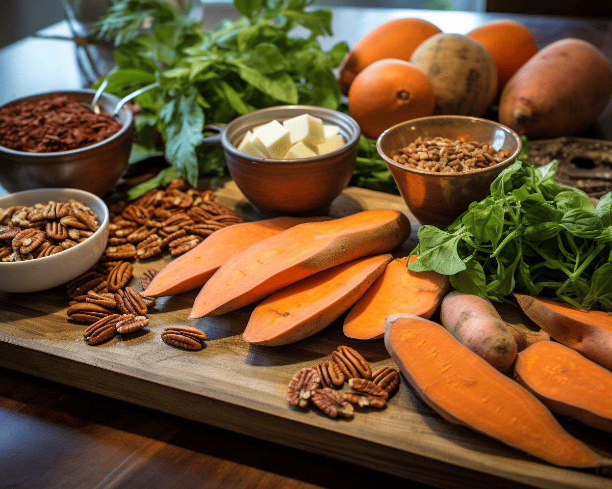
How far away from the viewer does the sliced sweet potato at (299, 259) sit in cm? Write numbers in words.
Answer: Fifty-three centimetres.
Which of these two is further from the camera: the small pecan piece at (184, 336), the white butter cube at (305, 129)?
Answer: The white butter cube.
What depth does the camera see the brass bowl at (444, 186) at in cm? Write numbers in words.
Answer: Fifty-five centimetres.
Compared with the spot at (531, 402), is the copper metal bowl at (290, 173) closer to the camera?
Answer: No.
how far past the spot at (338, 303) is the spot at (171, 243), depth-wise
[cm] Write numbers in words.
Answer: Ten centimetres.
